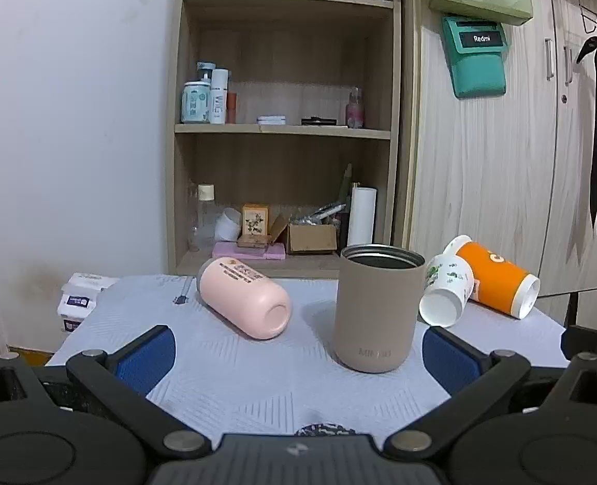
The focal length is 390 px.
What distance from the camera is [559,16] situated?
685 millimetres

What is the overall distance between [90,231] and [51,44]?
26.21 inches

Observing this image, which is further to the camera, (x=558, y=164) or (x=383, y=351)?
(x=558, y=164)

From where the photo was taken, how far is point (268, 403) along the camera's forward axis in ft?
0.942

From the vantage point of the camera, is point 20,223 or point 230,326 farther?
point 20,223

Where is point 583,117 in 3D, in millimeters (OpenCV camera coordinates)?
(736, -319, 757)

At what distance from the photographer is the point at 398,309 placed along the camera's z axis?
0.317 m

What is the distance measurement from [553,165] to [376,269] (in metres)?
0.765

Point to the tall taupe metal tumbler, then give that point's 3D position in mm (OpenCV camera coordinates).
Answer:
(378, 308), at (67, 55, 315)

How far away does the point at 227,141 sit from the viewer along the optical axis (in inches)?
40.85

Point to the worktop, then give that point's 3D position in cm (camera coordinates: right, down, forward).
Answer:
[238, 385], at (-5.0, 12.0, 30.7)

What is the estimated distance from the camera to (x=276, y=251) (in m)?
0.950

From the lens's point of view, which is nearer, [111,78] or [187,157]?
[187,157]

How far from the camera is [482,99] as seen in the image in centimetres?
73.1

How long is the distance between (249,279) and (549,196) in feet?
2.618

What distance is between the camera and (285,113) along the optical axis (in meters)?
1.038

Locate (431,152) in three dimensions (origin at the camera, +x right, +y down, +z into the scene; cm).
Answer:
(27.4, -18.6, 75.4)

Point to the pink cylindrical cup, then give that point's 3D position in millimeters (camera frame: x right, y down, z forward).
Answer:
[245, 298], at (-52, 55, 376)

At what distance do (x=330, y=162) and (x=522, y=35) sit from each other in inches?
24.89

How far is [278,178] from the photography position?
3.558 feet
